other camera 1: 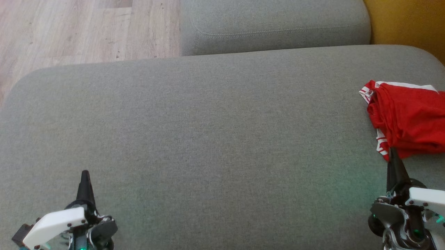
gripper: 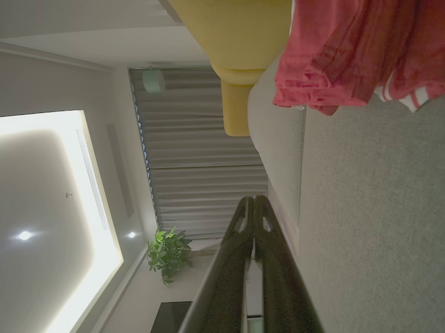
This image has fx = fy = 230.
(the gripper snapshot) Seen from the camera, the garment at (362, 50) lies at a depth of 0.116m.
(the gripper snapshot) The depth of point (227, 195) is 4.071m.
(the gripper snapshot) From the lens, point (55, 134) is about 2.344m away.
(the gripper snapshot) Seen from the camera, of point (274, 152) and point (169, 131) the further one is point (169, 131).
